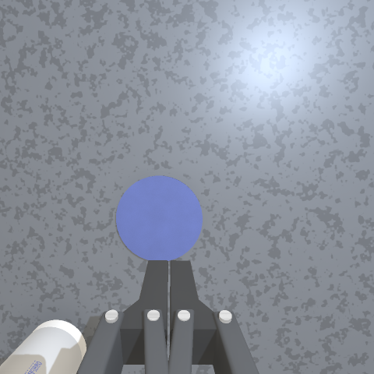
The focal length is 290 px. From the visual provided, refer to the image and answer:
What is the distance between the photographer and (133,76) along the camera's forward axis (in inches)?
12.29

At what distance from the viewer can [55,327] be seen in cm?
31.7

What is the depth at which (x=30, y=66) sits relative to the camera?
312 millimetres

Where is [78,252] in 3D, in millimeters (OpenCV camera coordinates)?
(-122, 74, 325)

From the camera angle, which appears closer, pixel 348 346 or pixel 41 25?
pixel 41 25

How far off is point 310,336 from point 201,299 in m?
0.126

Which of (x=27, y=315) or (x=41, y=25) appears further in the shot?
(x=27, y=315)

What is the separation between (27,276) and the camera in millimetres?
328

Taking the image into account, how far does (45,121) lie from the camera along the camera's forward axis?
31.6 cm

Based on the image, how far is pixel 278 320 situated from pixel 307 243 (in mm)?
92

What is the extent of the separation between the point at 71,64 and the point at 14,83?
0.066 meters

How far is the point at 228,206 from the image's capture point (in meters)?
0.321

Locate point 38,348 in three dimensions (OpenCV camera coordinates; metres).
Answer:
(-0.144, 0.156, 0.279)

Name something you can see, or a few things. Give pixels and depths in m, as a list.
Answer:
- coaster (159, 218): 0.318 m

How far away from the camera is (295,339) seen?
1.084ft

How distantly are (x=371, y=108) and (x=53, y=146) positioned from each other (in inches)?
13.36

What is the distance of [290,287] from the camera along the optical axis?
32.6cm
